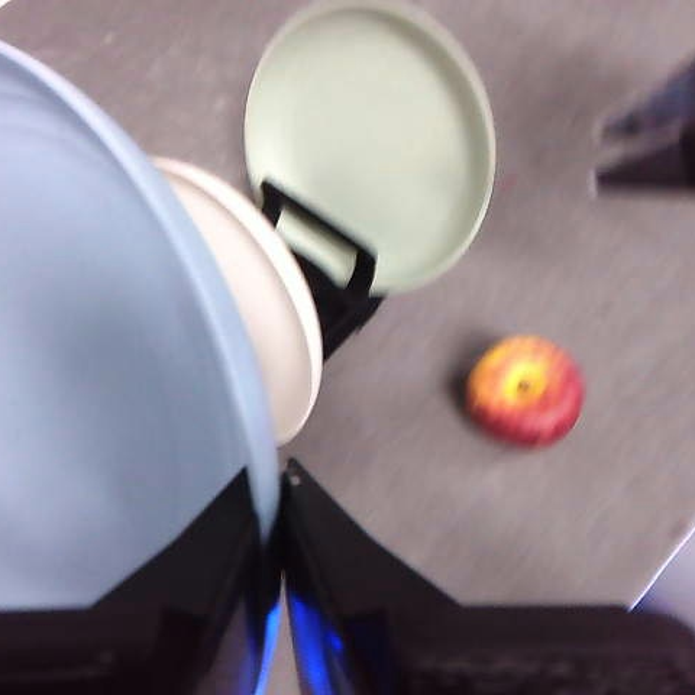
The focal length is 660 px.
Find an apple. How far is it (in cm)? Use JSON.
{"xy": [524, 397], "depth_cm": 41.6}
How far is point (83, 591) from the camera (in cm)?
18.2
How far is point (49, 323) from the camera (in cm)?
17.8
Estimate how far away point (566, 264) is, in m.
0.52
